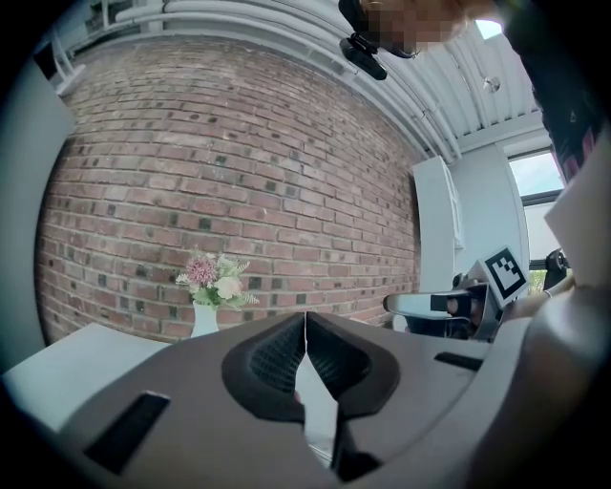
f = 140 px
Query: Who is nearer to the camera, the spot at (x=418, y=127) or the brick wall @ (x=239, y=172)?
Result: The brick wall @ (x=239, y=172)
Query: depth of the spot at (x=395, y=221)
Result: 906mm
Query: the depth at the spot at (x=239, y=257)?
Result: 457mm
